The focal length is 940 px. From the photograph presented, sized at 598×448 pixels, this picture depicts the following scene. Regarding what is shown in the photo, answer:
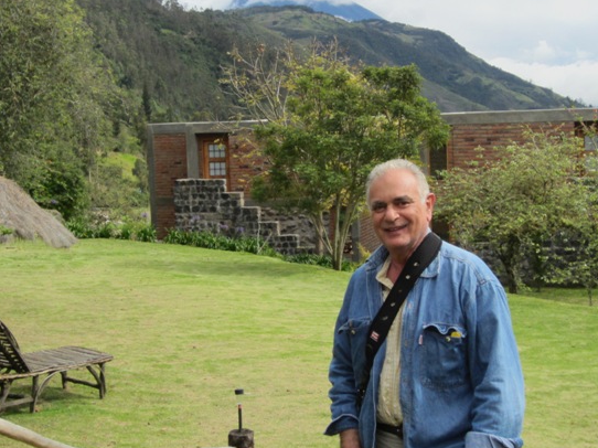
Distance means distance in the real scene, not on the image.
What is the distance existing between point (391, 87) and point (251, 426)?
1211 cm

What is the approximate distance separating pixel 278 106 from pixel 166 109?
4556cm

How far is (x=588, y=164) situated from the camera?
674 inches

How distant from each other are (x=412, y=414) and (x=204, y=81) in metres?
77.1

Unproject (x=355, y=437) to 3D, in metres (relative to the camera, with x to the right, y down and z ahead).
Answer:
(0.19, 0.69, 3.07)

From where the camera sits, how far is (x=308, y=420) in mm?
7711

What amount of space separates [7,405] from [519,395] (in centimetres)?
575

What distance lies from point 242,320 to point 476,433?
9906mm

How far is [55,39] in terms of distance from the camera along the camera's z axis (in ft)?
84.5

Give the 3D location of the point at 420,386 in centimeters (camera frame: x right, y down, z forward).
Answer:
(37, 49, 286)

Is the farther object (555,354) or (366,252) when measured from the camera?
(366,252)

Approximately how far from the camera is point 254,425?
7.55 m

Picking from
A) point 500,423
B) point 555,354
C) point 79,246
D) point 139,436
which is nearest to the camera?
point 500,423

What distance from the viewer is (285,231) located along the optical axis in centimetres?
2454

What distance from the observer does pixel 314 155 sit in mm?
18631

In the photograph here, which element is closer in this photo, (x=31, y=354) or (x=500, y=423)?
(x=500, y=423)

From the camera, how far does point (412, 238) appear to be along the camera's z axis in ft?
9.78

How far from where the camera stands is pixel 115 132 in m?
61.7

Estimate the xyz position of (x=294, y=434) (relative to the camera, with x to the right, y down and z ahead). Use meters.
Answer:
(-0.04, 1.62, 7.31)

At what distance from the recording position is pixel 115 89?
31.9m

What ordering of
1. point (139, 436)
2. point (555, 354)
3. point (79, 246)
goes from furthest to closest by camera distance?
point (79, 246), point (555, 354), point (139, 436)

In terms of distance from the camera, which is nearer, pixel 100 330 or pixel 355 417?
pixel 355 417

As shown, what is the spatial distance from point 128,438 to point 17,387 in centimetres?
207
